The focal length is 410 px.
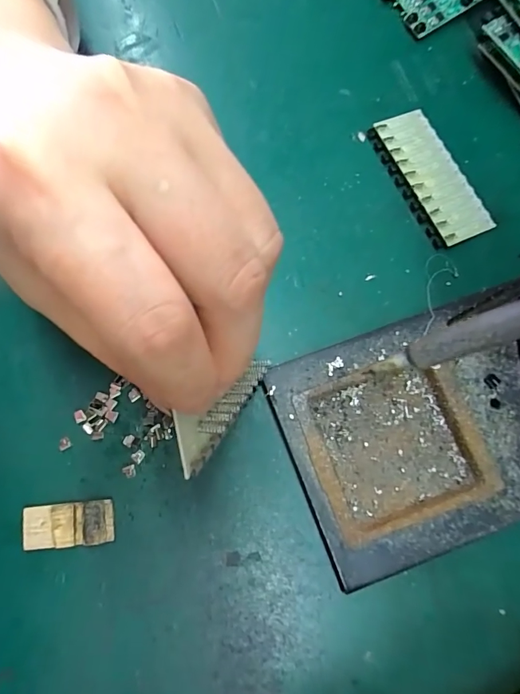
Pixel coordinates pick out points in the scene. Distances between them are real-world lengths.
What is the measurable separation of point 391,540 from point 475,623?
2.15 inches

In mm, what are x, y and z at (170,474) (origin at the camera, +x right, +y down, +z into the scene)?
(-43, 60, 189)

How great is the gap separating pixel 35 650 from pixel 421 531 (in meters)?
0.17

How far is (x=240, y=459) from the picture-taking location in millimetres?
194

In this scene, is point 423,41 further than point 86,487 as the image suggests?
Yes

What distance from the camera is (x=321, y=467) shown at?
184mm

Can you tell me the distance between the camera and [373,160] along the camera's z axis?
239 millimetres

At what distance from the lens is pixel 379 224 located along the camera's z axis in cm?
23.0

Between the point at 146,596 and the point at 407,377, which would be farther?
the point at 407,377

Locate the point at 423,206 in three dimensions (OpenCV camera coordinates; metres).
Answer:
(0.086, -0.074, 0.229)

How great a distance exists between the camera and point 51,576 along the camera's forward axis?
0.17m

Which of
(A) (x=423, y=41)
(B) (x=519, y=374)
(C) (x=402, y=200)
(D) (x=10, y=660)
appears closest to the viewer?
(D) (x=10, y=660)

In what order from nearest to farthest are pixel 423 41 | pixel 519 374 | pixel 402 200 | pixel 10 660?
1. pixel 10 660
2. pixel 519 374
3. pixel 402 200
4. pixel 423 41

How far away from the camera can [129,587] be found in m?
0.18

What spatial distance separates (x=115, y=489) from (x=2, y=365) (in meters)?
0.08

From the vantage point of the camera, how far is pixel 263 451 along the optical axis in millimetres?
196

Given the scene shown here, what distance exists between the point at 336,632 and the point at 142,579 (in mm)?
88

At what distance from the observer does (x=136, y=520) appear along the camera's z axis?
0.601 feet

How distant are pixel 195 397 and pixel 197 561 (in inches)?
4.41

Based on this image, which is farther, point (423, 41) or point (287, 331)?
point (423, 41)

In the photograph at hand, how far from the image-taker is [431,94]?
9.94 inches

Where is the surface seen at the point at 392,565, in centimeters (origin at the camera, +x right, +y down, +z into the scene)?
(5.5, 9.4, 17.9)

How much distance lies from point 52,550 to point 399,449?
166 mm
